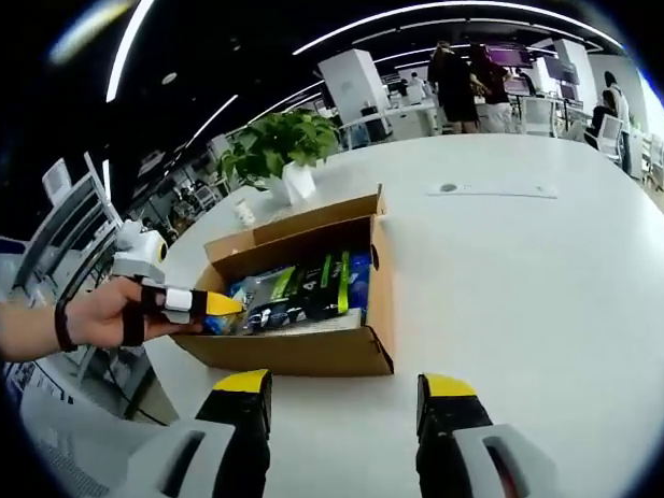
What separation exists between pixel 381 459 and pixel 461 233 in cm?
31.2

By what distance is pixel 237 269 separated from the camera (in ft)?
1.168

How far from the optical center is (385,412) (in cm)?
15.9

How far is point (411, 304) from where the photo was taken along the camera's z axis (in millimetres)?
246

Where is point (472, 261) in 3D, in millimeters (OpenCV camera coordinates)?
(183, 14, 256)

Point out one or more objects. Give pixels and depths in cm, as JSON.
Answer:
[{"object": "white pot", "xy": [298, 184], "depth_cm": 68.3}]

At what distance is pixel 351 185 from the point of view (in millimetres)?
647

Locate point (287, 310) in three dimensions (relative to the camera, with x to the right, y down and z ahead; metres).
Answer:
(-0.046, 0.063, 0.225)

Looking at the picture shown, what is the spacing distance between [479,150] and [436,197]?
1.210 feet

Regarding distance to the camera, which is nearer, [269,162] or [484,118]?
[269,162]

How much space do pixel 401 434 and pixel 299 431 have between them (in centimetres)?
10.0

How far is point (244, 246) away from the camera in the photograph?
461 millimetres

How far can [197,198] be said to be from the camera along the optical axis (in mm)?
4614

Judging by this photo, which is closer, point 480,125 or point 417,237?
point 417,237

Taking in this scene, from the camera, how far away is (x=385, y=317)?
19.7cm

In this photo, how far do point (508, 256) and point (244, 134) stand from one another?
631 millimetres

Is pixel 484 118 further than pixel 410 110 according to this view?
No

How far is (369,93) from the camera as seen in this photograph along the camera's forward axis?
4314mm
